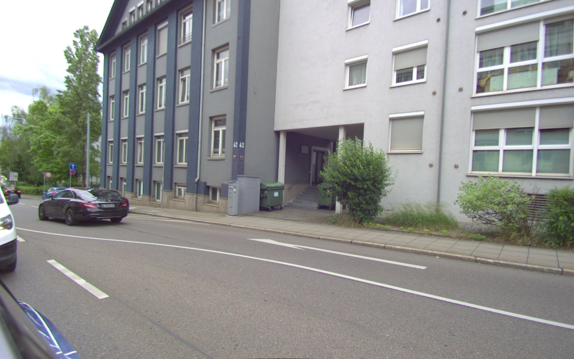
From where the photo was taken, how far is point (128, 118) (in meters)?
23.7

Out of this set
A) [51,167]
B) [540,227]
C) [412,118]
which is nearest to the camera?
[540,227]

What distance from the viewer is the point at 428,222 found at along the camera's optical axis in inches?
383

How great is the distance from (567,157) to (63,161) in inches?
1693

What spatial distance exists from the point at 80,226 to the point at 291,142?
11.5 meters

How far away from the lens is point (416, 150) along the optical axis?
39.5 feet

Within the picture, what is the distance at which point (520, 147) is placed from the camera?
9.88m

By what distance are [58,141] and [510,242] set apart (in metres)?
44.5

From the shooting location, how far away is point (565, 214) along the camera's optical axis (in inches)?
280

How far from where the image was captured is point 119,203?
10.9m

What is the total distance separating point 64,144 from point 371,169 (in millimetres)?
40604

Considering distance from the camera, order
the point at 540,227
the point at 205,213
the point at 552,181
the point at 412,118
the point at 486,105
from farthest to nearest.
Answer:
1. the point at 205,213
2. the point at 412,118
3. the point at 486,105
4. the point at 552,181
5. the point at 540,227

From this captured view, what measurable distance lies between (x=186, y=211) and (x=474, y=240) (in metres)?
14.5

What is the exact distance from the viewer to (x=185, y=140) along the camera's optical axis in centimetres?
1890

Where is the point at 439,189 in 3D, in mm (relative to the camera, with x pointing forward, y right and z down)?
(11352, 5954, 391)

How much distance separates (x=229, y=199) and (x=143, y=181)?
10689mm

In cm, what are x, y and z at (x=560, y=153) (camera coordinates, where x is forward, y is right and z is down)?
(926, 863, -76)

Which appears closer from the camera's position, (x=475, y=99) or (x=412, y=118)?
(x=475, y=99)

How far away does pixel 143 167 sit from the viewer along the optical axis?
71.9 ft

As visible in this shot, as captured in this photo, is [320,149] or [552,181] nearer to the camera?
[552,181]

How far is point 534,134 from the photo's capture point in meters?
9.75

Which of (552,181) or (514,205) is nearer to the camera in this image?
(514,205)

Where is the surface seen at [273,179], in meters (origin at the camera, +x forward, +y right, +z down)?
(17.15, -0.55, 0.06)
